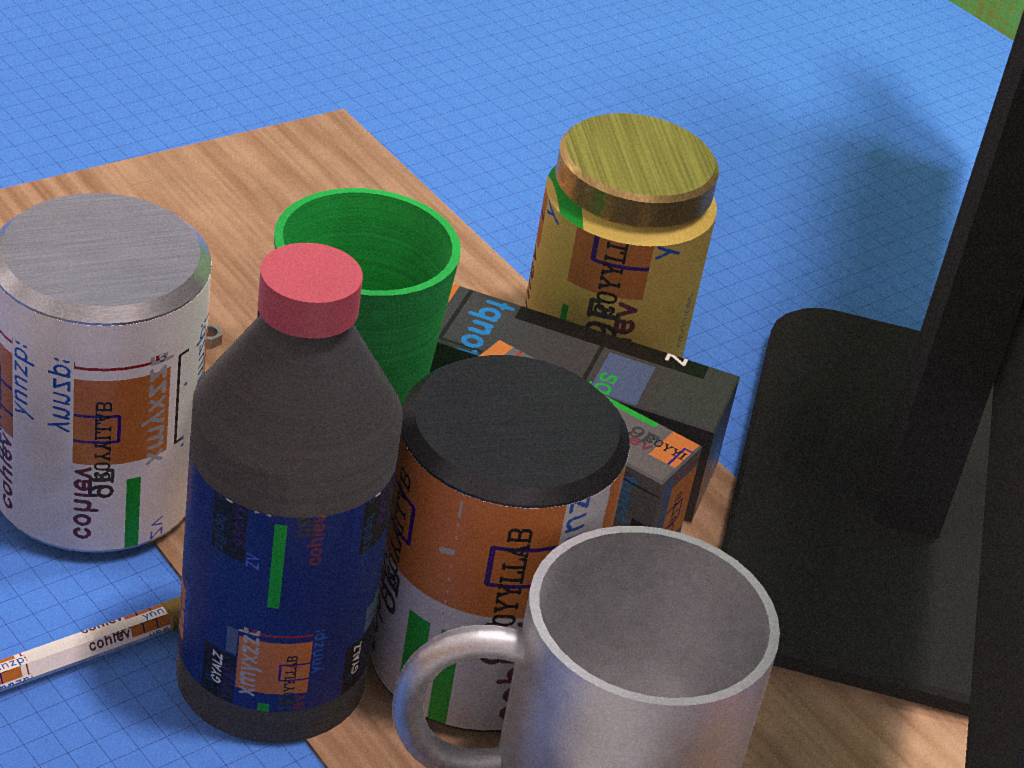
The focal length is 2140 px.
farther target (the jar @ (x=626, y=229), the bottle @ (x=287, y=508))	the jar
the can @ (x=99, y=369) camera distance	28 inches
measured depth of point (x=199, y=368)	29 inches
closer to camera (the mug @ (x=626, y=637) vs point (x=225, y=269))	the mug @ (x=626, y=637)
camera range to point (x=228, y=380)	25 inches
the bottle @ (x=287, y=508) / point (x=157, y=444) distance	4 inches
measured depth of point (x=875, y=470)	33 inches
